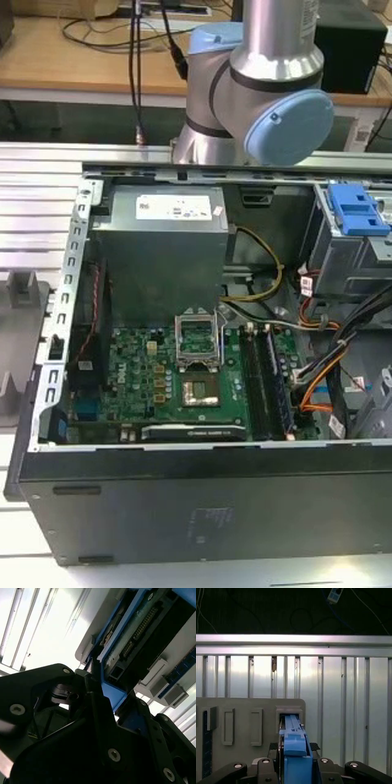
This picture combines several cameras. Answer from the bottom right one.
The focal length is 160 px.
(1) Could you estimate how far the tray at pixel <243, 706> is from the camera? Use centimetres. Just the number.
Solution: 26.4
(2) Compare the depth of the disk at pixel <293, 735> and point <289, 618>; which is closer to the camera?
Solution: disk at pixel <293, 735>
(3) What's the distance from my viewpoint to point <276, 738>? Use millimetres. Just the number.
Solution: 265
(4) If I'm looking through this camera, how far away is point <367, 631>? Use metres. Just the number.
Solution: 1.133
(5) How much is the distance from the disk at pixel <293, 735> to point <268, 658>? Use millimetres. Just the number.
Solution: 172
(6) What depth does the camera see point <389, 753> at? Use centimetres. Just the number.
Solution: 28.7
